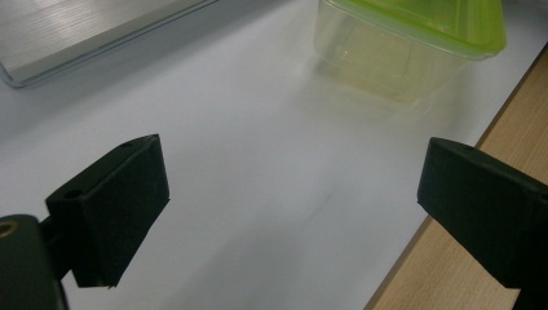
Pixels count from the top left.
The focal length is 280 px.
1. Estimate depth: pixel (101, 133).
17.8 cm
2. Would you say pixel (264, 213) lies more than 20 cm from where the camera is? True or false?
false
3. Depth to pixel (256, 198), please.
15.5 cm
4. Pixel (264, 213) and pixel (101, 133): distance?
11.7 cm
